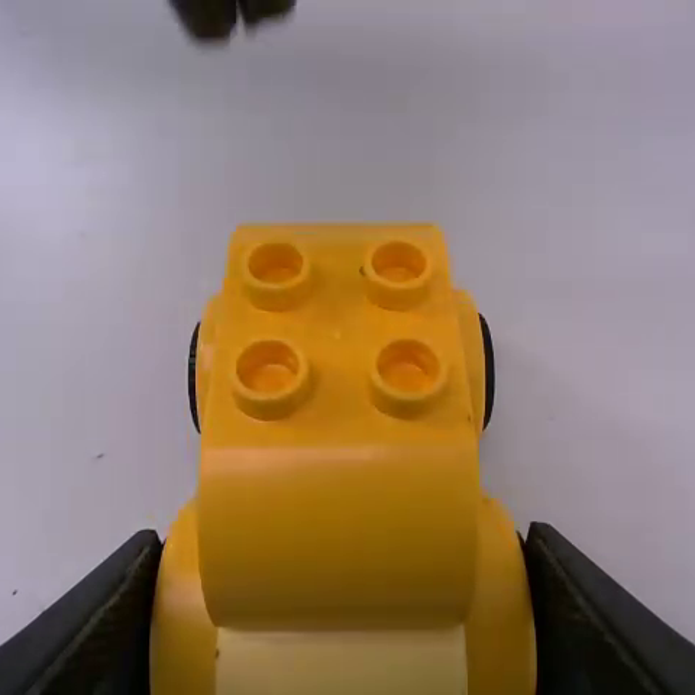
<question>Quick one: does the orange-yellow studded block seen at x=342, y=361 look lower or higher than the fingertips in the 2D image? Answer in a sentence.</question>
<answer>The orange-yellow studded block seen at x=342, y=361 is higher in the 2D image.</answer>
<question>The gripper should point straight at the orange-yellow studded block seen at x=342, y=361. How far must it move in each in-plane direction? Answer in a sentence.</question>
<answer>Correction is 0.00m to the left and 0.04m up.</answer>
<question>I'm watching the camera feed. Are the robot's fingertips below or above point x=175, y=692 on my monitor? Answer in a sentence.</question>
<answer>In the image, the robot's fingertips are above point x=175, y=692.</answer>
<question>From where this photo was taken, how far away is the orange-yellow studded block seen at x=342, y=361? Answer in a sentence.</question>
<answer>I'd say 0.08m.</answer>
